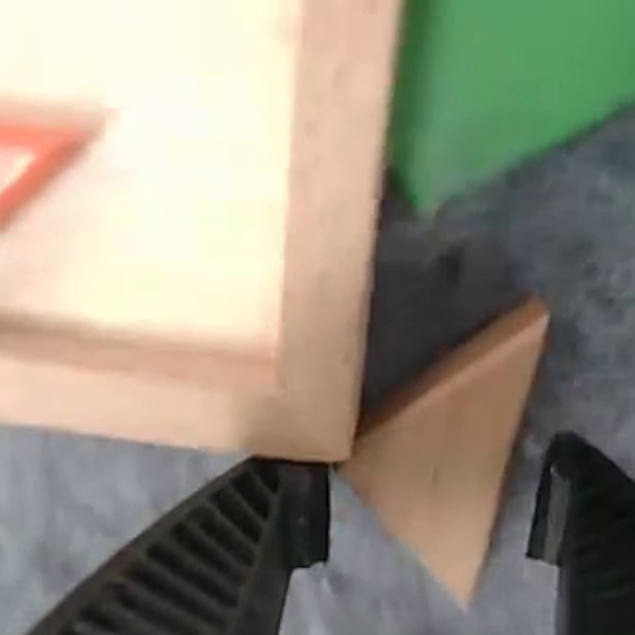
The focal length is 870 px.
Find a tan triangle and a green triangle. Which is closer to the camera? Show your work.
Tan triangle: at (447, 440), depth ≈ 11.9 cm
Green triangle: at (526, 16), depth ≈ 9.6 cm
Compare the depths: 9.6 < 11.9
Closer to the camera: green triangle
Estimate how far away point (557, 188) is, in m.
0.112
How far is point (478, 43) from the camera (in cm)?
9.7
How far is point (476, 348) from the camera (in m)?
0.117
